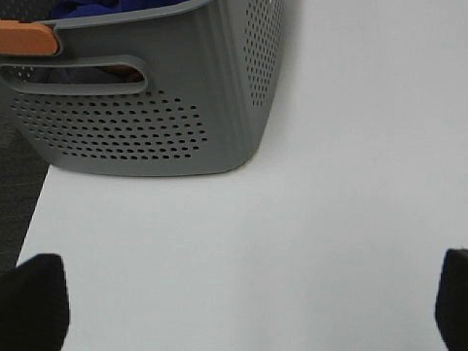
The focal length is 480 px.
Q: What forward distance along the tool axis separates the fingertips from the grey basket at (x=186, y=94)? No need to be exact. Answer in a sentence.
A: It's 27 cm.
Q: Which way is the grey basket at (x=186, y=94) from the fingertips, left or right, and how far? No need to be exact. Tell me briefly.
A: 5 cm left, approximately.
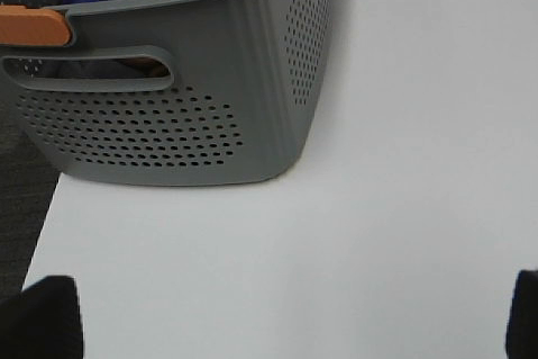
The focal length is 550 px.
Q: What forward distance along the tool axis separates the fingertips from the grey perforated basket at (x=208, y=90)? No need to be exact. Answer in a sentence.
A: It's 27 cm.
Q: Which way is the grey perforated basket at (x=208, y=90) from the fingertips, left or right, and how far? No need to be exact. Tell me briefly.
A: 6 cm left, approximately.
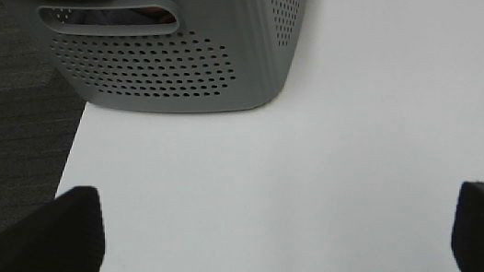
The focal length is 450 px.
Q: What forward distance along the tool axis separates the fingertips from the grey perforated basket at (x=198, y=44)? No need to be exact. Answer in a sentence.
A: It's 28 cm.
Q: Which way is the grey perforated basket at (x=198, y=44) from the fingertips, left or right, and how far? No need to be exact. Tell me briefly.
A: 6 cm left, approximately.
